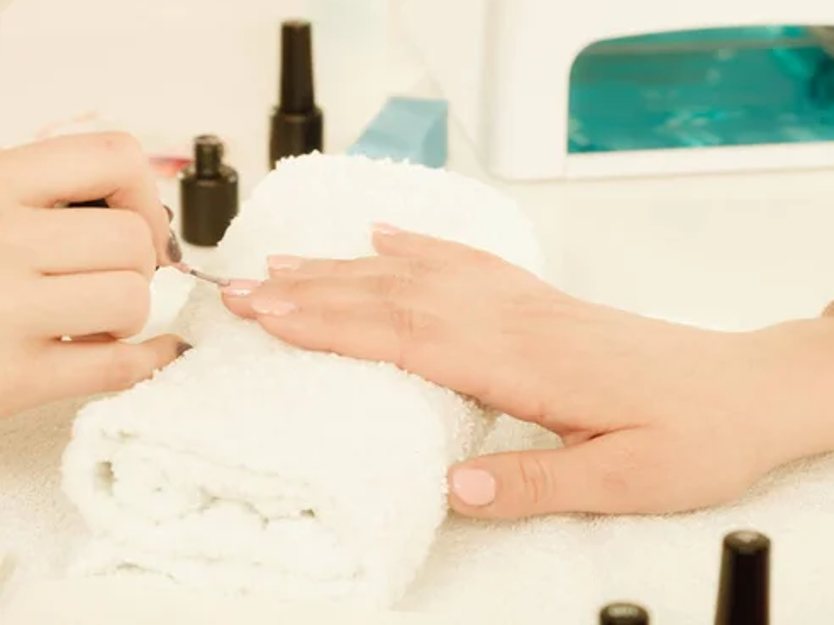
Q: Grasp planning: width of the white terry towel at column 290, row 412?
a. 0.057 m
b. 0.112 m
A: b. 0.112 m
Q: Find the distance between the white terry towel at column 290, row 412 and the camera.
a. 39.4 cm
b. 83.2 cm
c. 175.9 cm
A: b. 83.2 cm
